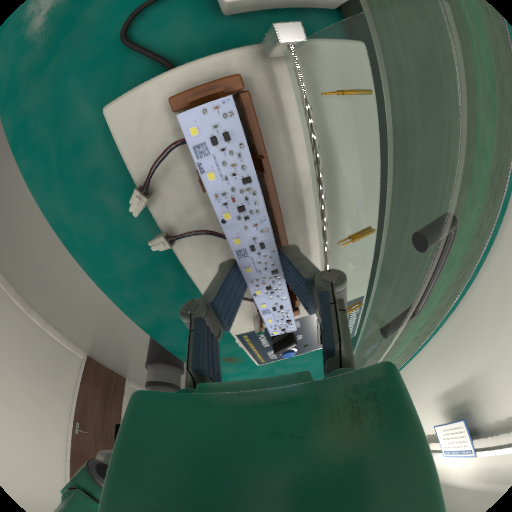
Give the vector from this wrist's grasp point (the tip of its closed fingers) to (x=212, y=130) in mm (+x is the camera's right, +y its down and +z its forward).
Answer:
(-23, -66, -50)

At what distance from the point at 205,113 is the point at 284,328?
0.559 feet

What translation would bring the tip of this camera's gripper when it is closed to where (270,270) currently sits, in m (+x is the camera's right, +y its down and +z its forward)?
(0.005, -0.003, 0.004)

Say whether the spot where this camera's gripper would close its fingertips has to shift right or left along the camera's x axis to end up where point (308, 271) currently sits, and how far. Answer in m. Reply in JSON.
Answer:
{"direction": "right", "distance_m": 0.021}

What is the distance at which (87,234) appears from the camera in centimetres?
18.3

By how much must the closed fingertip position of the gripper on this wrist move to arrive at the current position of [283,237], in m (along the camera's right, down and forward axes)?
(0.016, -0.025, 0.022)

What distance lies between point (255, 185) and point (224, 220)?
2.4 cm

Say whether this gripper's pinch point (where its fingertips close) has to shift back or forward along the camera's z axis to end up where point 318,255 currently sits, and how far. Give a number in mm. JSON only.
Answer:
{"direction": "forward", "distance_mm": 49}

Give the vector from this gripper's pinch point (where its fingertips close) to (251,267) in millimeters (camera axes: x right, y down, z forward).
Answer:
(-7, -5, 1)

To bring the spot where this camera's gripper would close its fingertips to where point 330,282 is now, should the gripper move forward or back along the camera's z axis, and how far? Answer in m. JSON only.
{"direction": "back", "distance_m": 0.042}

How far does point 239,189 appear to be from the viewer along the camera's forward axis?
3.74 inches

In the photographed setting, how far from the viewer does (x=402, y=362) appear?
0.74 metres

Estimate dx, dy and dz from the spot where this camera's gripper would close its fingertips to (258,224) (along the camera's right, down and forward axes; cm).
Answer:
(-0.3, -2.9, -1.8)

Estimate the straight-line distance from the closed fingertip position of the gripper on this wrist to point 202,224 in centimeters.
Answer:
5.6

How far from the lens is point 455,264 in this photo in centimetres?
28.8

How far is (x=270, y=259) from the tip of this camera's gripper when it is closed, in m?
0.01

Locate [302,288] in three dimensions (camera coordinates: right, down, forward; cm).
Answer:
(2.2, 1.5, 9.5)

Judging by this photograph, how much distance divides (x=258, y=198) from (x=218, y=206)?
0.79 inches

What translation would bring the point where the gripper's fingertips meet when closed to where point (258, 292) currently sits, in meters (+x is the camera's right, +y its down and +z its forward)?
(-0.002, 0.013, 0.015)

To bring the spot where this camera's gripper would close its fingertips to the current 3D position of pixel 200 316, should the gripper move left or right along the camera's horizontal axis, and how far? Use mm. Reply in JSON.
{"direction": "left", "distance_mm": 30}
